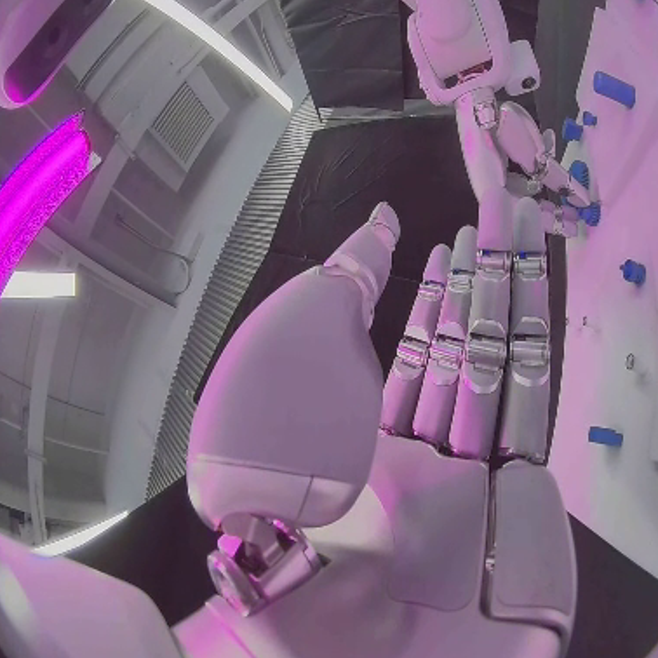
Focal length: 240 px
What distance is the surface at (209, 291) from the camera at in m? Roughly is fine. 1.5
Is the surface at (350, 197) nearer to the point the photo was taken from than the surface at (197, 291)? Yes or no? Yes
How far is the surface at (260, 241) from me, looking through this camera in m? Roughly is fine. 1.4
